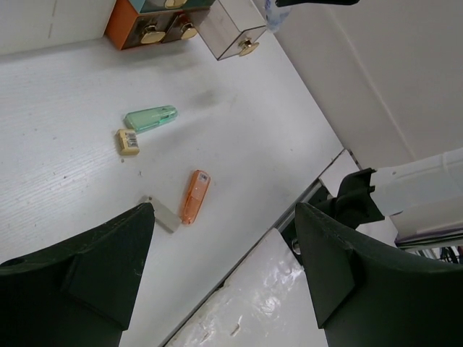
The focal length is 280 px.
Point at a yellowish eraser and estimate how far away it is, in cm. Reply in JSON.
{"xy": [126, 136], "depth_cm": 36.5}
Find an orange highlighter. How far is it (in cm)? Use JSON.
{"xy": [200, 182], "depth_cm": 41.3}
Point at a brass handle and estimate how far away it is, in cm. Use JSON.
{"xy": [247, 46], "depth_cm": 43.6}
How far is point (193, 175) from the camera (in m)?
0.420
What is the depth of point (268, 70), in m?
0.670
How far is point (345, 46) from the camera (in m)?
0.683
